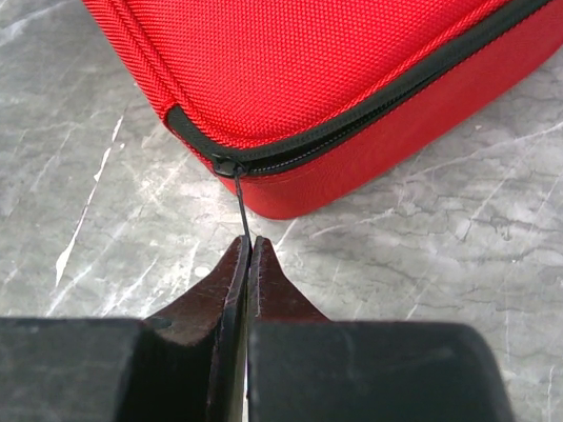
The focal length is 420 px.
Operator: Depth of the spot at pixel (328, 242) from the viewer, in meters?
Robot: 0.224 m
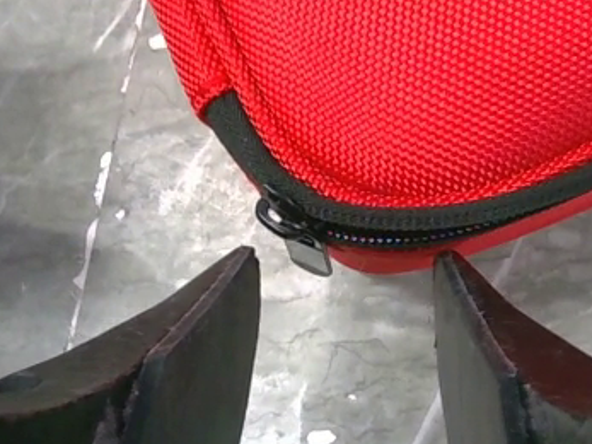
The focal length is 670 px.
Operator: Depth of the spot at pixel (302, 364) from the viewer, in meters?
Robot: 0.213 m
